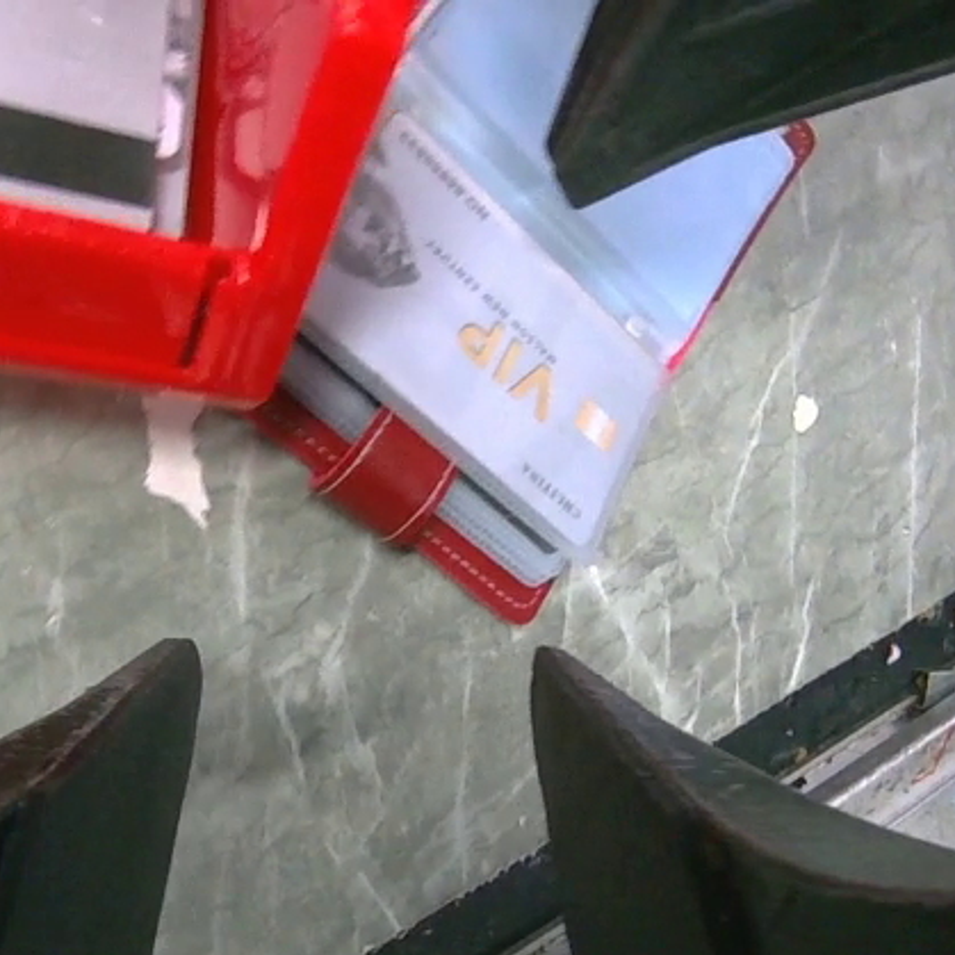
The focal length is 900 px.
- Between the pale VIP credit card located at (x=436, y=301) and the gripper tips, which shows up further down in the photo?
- In the photo, the gripper tips appear further down.
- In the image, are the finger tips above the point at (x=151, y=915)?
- Yes.
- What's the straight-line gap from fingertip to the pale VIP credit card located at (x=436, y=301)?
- 7.9 cm in a straight line.
